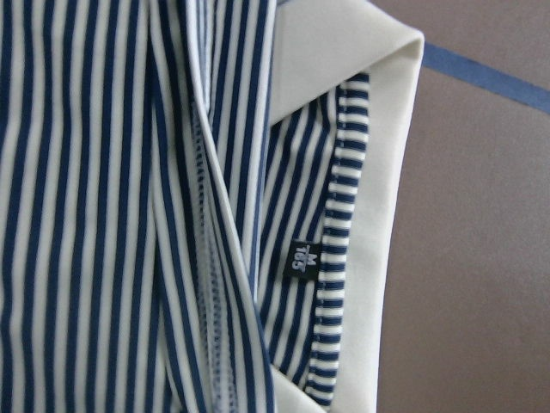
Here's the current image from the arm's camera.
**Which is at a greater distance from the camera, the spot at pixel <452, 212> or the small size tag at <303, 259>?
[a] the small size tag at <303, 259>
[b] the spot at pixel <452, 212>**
b

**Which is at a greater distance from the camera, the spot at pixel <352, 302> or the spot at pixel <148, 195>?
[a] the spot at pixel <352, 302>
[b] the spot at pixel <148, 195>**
a

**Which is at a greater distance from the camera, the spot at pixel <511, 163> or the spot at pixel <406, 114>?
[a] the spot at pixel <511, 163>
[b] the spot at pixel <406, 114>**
a

